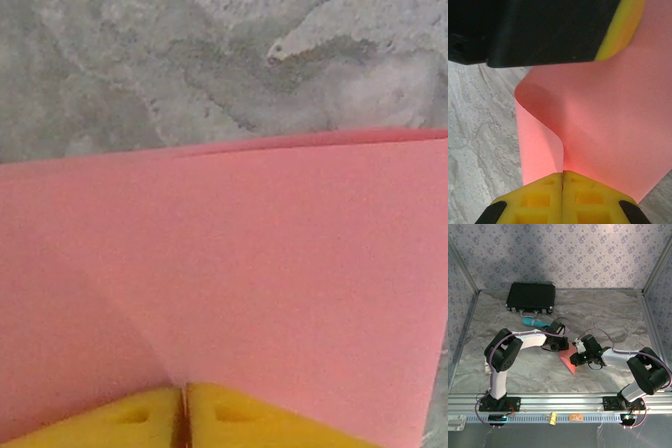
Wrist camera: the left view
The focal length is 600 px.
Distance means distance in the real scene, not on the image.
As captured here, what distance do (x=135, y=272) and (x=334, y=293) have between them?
0.039 m

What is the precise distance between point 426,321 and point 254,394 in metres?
0.041

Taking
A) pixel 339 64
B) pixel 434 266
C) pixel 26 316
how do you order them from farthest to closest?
pixel 434 266
pixel 339 64
pixel 26 316

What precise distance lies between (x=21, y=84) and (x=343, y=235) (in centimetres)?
5.8

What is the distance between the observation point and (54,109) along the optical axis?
0.069 meters

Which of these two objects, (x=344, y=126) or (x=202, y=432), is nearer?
(x=202, y=432)

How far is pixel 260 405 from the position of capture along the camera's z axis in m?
0.083

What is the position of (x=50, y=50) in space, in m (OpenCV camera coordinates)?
(-0.020, -0.020, 0.066)

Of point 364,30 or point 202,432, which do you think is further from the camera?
point 364,30

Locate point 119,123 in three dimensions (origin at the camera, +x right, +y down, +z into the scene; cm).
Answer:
(-1.3, -1.3, 7.4)

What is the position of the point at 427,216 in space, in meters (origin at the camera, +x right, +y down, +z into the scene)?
(0.037, -0.001, 0.112)

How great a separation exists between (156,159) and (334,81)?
3.4 centimetres

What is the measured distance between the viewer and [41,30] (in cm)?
6.5

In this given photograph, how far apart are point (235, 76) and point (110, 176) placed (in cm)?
2.3

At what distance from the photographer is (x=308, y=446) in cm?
7.2

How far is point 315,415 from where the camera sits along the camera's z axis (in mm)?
110

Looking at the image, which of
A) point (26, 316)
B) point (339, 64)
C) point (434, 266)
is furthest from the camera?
point (434, 266)

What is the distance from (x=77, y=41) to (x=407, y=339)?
8.5 centimetres

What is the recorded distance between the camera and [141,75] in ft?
0.242

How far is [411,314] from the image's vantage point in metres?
0.117

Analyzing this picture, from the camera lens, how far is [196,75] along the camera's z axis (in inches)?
3.09

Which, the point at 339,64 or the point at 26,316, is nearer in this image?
the point at 26,316

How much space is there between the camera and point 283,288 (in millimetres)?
97
